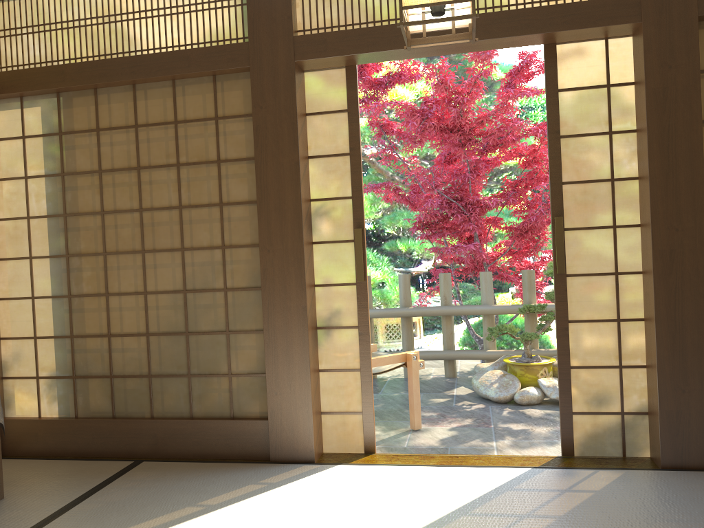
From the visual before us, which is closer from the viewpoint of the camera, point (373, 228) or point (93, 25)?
point (93, 25)

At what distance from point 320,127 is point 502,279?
3.73 metres

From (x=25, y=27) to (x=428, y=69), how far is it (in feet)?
10.2

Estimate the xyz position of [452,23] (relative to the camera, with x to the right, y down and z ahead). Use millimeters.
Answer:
(307, -738, 1873)

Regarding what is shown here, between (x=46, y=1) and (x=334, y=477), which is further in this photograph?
(x=46, y=1)

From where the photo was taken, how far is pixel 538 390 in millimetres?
4806

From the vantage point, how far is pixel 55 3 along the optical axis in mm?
3724

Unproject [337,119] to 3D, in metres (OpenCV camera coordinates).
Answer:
(-0.08, -0.84, 3.52)

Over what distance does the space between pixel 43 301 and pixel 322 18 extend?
2.41m

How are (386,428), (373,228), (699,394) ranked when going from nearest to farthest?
(699,394) < (386,428) < (373,228)

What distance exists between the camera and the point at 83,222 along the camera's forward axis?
3.72 m

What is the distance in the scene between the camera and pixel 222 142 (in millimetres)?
3544

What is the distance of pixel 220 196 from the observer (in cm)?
355

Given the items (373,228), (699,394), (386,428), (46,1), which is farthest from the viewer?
(373,228)

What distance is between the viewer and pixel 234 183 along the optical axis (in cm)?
354

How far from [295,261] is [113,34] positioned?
178cm

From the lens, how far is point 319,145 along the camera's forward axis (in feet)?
11.6

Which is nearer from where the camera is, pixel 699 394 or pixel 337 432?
pixel 699 394

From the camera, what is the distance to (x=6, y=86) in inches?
146

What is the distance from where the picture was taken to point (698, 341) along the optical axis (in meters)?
3.00

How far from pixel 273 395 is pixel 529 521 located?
59.6 inches

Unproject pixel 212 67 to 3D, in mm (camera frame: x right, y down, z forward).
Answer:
(-788, -1115, 3451)

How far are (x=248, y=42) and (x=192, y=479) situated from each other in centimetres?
240
